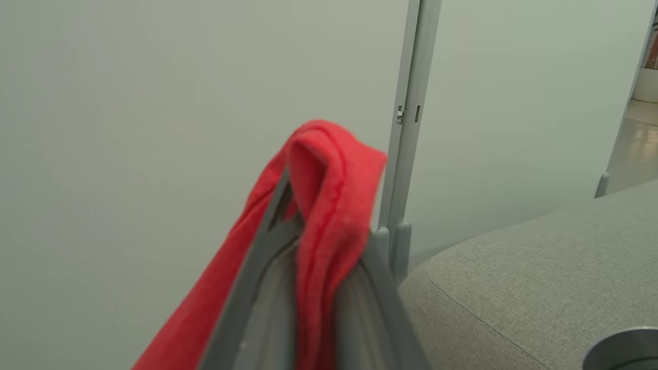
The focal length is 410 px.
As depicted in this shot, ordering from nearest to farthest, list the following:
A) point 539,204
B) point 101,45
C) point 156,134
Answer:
point 101,45 → point 156,134 → point 539,204

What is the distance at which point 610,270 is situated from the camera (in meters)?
0.55

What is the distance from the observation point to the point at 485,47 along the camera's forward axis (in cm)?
84.7

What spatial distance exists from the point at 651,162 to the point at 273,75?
10.286 ft

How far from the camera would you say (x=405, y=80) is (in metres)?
0.77

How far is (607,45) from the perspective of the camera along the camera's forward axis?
1.11m

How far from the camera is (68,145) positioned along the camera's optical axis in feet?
1.57

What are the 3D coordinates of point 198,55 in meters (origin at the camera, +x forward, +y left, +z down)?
(0.527, 0.175, -0.176)

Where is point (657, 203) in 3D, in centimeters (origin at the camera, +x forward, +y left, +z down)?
(80.4, -62.6, 3.5)

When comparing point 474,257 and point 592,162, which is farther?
point 592,162

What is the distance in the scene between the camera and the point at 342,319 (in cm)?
6.8

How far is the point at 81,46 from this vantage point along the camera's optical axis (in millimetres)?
444

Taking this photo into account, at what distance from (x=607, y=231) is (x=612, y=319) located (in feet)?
0.81

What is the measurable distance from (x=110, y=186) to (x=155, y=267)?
151 millimetres

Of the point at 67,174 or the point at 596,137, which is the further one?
the point at 596,137

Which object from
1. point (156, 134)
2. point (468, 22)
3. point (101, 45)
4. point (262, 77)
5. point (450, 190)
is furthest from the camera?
point (450, 190)

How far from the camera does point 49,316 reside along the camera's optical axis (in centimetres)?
54.6

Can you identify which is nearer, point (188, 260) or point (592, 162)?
point (188, 260)

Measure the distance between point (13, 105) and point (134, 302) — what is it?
0.33 meters

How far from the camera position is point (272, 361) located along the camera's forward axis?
0.06 meters

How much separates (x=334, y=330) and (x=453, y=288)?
0.51 m

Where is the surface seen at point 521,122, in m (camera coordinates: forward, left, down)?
(1.012, -0.470, -0.156)

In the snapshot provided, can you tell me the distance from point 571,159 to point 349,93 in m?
0.85
